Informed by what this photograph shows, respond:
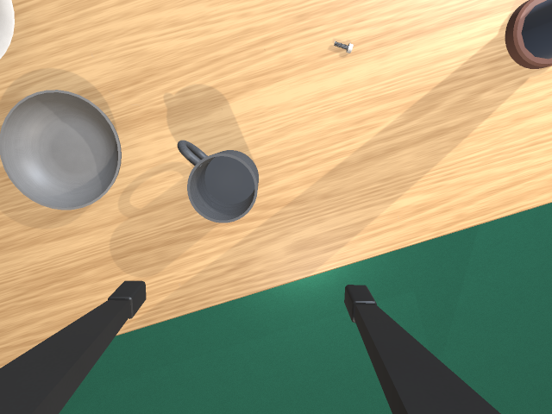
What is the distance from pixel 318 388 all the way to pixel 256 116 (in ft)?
3.91

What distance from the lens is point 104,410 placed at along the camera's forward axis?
138.0 cm

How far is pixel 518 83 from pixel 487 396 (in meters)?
1.34

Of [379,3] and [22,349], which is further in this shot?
[22,349]

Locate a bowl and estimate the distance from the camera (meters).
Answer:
(59, 149), 0.509 meters

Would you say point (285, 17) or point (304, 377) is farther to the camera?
point (304, 377)

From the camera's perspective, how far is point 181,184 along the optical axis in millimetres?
527

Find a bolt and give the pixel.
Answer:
(344,47)

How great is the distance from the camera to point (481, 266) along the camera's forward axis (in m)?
1.32

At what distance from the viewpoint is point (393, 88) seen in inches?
20.17

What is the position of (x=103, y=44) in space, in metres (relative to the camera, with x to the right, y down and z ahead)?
(-0.222, -0.210, 0.491)

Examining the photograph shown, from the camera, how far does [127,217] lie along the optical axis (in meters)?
0.53

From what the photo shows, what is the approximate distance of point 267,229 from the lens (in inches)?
21.35

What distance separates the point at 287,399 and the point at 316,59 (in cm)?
127.0

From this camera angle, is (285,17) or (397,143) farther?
(397,143)

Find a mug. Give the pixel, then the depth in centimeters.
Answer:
(220, 183), 52.4 centimeters

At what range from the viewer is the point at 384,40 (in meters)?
0.50

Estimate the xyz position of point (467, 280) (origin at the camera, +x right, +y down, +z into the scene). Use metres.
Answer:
(0.670, 0.259, 1.333)

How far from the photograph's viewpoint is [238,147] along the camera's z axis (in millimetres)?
520

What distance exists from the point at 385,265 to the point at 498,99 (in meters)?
0.87
